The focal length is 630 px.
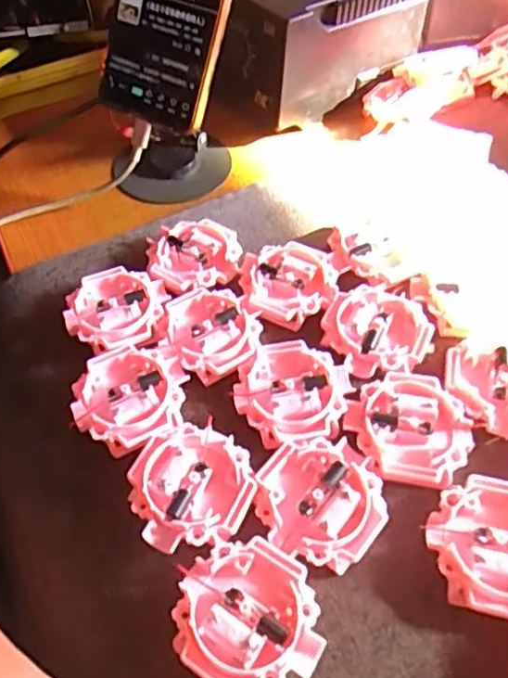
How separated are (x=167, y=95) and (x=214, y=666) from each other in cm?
29.5

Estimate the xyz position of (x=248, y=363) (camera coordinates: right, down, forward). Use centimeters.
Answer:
(-0.3, 1.1, 31.4)

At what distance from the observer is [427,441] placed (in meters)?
0.29

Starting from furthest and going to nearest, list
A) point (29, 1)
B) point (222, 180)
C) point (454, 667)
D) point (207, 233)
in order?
point (29, 1), point (222, 180), point (207, 233), point (454, 667)

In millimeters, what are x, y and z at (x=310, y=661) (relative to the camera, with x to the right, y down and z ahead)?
(20, 116, 242)

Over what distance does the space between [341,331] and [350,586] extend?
4.70 inches

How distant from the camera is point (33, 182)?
429 millimetres

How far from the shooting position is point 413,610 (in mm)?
262

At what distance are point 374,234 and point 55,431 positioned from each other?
207 millimetres

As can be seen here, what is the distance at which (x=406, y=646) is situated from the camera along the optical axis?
0.26 metres

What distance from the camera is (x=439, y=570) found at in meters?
0.26

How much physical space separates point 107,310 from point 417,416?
0.16 m

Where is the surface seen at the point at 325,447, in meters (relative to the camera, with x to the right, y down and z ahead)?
(0.031, 0.047, 0.288)

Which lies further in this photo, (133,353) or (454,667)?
(133,353)

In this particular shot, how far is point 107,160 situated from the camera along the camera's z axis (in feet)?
1.46

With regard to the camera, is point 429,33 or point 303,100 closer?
point 303,100

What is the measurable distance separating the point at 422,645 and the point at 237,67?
0.38 meters

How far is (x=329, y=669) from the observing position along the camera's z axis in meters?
0.25

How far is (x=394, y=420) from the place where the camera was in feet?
0.96

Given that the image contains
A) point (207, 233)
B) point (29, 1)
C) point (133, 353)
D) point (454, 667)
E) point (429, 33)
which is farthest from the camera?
point (29, 1)

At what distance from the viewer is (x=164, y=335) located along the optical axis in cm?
32.3

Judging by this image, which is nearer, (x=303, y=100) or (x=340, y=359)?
(x=340, y=359)

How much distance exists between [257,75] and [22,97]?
7.96 inches
